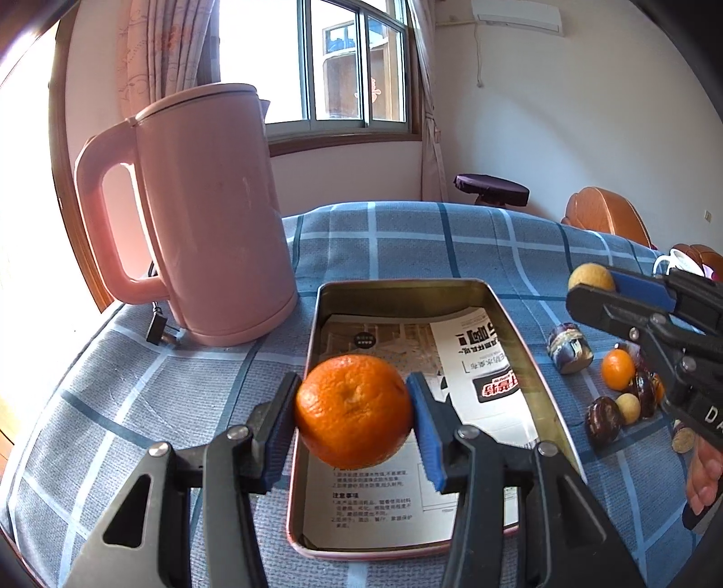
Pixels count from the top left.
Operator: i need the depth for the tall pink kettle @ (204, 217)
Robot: 18.9 centimeters
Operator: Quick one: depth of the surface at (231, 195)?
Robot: 19.5 centimeters
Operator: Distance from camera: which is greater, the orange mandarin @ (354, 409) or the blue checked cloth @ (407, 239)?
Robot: The blue checked cloth
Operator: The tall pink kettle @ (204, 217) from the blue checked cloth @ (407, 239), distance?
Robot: 25.6 centimeters
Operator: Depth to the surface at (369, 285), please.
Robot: 23.8 centimeters
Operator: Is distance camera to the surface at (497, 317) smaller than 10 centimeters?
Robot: No
